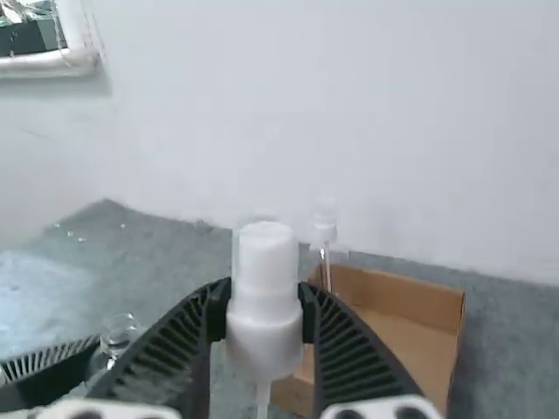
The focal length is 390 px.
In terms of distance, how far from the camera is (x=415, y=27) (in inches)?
17.50

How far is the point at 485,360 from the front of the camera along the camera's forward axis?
1.365ft

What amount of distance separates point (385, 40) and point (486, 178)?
0.217 metres

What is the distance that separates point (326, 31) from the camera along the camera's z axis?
1.593 feet

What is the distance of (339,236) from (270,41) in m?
0.308

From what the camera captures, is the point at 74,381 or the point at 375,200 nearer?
the point at 74,381

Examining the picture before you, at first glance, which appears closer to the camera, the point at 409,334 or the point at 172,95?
the point at 409,334

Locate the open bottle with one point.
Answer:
[118, 333]

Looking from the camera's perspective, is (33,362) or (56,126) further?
(56,126)

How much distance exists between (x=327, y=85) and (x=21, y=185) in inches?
31.80

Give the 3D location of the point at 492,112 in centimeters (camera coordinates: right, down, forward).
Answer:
(24.1, -11.6, 46.5)

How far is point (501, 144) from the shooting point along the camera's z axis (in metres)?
0.480

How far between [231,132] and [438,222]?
0.345 m

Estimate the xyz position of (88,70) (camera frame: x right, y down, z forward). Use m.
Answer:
(-0.333, -0.235, 0.661)

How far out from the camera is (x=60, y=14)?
24.02 inches

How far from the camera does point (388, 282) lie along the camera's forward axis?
1.562 feet

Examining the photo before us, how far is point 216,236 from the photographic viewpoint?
2.228 feet

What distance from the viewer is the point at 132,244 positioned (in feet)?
2.214
